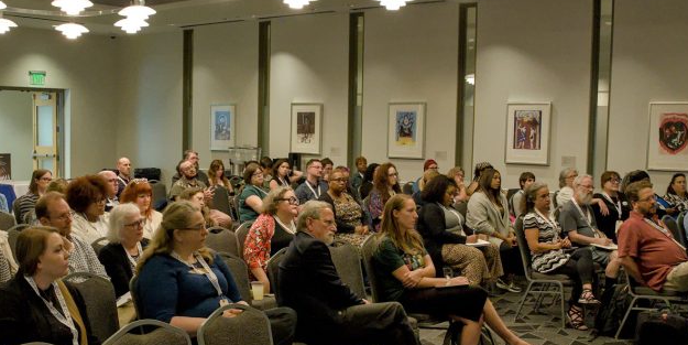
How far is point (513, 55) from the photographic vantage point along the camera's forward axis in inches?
529

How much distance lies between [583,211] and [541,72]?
5141mm

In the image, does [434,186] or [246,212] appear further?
[246,212]

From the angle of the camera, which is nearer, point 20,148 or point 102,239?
point 102,239

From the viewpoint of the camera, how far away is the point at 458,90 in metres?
14.1

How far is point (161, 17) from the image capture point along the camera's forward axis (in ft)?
53.4

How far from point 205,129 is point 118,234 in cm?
1264

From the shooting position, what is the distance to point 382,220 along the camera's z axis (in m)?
5.79

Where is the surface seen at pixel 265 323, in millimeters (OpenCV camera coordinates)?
(-359, 689, 3673)

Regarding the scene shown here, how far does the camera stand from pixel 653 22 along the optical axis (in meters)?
12.3

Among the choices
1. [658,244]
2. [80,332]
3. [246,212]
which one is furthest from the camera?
[246,212]

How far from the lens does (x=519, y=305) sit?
8.57 metres

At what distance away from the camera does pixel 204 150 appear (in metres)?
17.6

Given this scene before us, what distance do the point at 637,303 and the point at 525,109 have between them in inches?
239

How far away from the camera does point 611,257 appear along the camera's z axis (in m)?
7.67

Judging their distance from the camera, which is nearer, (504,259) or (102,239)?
(102,239)

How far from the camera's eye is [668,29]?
40.1ft

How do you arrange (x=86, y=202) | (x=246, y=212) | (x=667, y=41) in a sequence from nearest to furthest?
1. (x=86, y=202)
2. (x=246, y=212)
3. (x=667, y=41)

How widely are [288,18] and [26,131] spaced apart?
7.40m

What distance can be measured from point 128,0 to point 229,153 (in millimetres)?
3758

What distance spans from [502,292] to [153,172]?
10.7m

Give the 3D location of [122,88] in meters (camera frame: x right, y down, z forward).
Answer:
(-5.38, -2.04, 19.29)

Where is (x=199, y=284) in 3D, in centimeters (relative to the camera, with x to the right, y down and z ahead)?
(-78, 61, 433)
